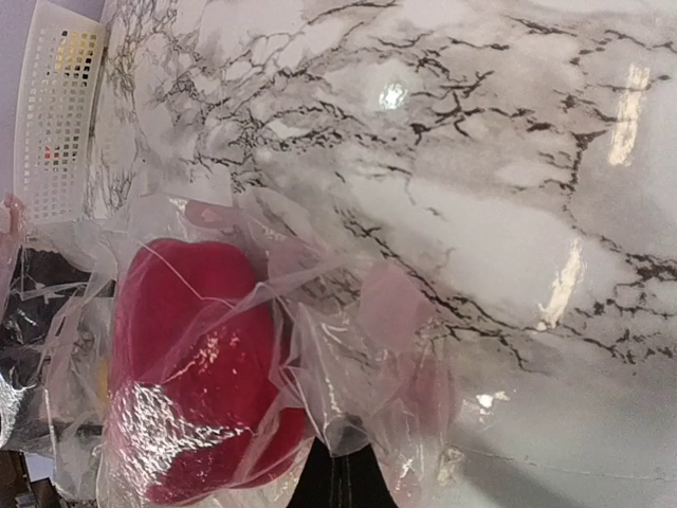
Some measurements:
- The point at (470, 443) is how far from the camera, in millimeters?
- 83 millimeters
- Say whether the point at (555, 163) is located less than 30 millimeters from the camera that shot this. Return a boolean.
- false
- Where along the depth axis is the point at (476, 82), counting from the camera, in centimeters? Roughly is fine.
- 8 centimeters
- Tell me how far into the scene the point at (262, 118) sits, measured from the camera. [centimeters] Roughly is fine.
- 13 centimeters
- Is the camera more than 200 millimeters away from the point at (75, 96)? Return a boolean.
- true
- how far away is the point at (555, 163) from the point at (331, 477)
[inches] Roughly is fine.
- 3 inches
